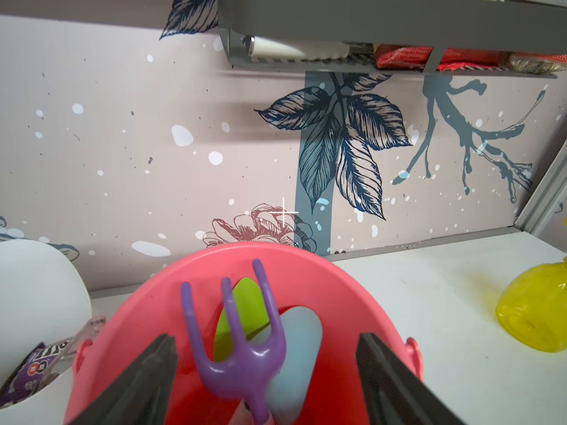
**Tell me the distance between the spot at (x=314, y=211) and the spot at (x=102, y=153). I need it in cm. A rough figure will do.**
About 38 cm.

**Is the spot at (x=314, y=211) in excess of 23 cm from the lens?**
Yes.

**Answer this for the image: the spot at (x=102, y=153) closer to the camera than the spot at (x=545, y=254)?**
Yes.

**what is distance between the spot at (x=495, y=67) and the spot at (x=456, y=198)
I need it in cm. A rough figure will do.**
About 40 cm.

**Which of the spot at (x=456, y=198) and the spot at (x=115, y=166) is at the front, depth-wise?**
The spot at (x=115, y=166).

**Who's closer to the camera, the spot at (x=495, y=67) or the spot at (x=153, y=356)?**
The spot at (x=153, y=356).

